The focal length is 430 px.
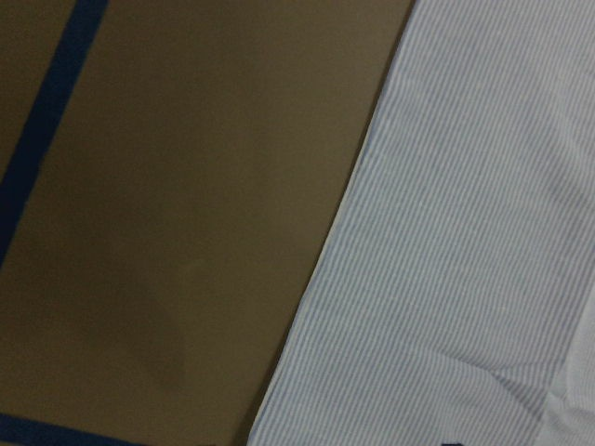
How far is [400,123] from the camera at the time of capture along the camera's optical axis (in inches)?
7.22

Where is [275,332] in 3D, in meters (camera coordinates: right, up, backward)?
(-0.009, -0.043, -0.176)

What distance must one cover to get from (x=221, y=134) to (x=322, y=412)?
0.121 meters

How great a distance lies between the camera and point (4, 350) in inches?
5.98

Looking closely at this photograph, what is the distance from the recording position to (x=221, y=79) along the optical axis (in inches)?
6.50

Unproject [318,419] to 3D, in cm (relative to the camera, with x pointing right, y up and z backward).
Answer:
(0.9, -8.2, -18.2)

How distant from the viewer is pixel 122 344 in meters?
0.162

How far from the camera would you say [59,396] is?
157mm

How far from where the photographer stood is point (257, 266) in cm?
17.3

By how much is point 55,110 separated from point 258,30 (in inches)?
3.15

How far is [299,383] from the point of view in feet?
0.588

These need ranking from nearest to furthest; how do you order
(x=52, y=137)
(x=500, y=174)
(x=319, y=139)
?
(x=52, y=137)
(x=319, y=139)
(x=500, y=174)

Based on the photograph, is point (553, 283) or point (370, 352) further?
point (553, 283)

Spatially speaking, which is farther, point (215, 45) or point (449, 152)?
point (449, 152)

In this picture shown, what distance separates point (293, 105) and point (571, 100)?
0.443ft

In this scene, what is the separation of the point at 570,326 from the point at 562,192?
0.066 m

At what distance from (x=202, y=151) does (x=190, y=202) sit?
2.0 centimetres

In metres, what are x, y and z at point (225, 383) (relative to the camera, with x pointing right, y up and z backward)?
(-0.029, -0.063, -0.172)

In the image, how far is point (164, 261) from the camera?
0.537 feet

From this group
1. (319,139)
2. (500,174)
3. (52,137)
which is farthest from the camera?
(500,174)

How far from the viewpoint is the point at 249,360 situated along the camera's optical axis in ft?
0.571

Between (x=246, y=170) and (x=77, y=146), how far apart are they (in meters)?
0.061

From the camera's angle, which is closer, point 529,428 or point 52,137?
point 52,137
